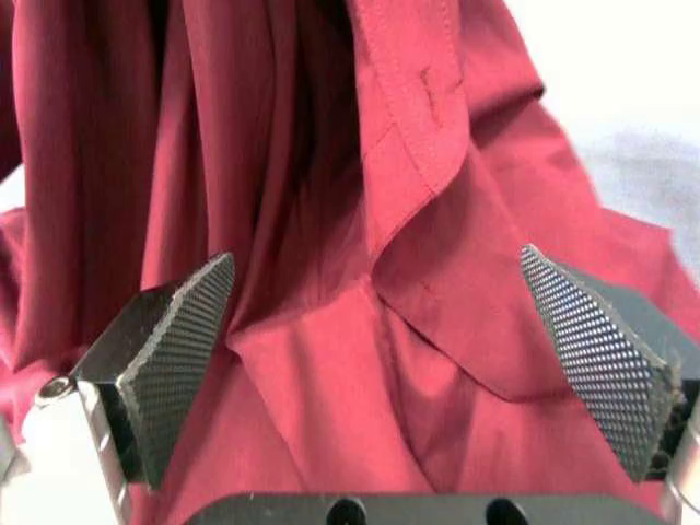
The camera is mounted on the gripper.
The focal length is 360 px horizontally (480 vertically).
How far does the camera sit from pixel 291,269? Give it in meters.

0.190 m.

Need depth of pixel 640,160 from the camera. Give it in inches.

9.3 in.

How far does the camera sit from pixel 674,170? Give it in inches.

9.0 in.

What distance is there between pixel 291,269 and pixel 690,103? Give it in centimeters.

29.4 cm.

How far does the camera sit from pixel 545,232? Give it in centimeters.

17.4 cm.

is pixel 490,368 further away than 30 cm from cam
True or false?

False.

